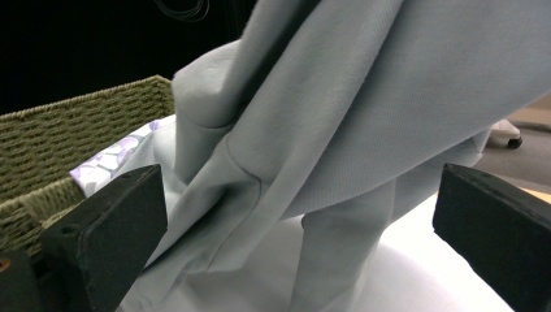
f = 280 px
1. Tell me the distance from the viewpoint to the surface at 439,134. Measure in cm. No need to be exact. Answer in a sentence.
The range from the camera to the surface at 439,134 is 10 cm.
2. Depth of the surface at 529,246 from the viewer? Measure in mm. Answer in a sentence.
Looking through the camera, the surface at 529,246 is about 65 mm away.
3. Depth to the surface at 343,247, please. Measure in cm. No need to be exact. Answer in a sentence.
From where the picture was taken, the surface at 343,247 is about 15 cm away.
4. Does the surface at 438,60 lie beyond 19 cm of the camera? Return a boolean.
false
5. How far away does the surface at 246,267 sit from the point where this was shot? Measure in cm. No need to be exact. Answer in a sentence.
The distance between the lens and the surface at 246,267 is 25 cm.
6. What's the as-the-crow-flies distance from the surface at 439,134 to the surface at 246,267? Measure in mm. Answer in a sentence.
The estimated distance from the surface at 246,267 to the surface at 439,134 is 206 mm.
